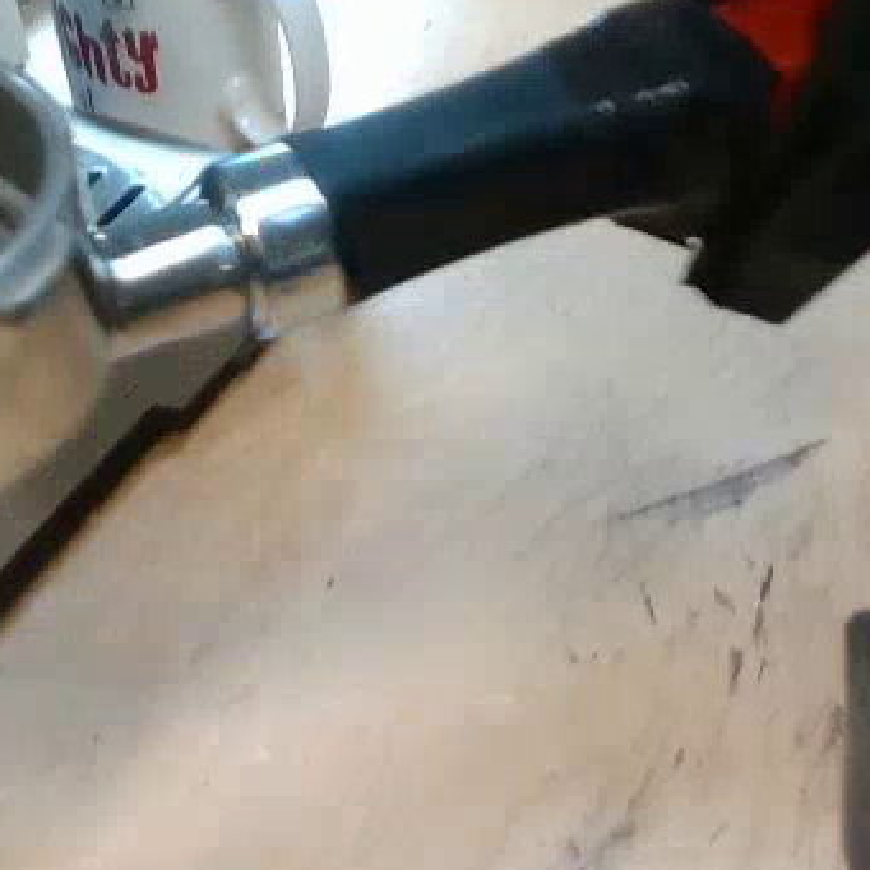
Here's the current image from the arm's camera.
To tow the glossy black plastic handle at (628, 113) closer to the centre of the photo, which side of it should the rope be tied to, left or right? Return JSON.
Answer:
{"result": "left"}
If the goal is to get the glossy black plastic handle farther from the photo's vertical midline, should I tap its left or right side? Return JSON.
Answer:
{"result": "left"}
